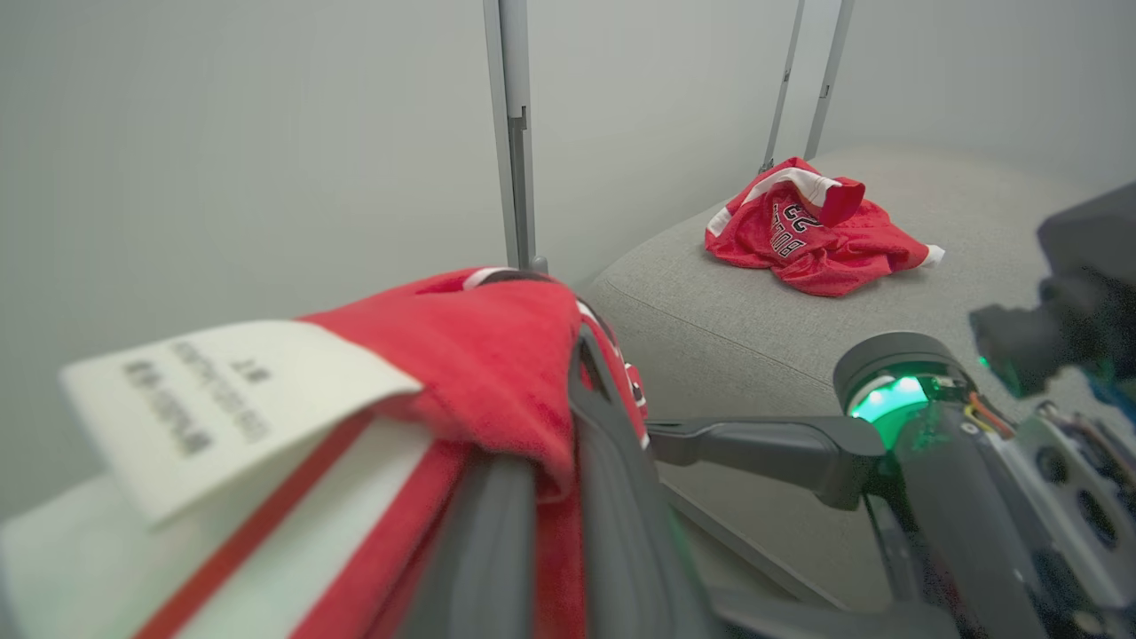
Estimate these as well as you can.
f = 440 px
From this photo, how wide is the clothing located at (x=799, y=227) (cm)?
11.5 cm.

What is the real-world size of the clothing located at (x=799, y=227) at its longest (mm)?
190 mm.

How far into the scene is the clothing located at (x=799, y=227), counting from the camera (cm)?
44.6 cm.

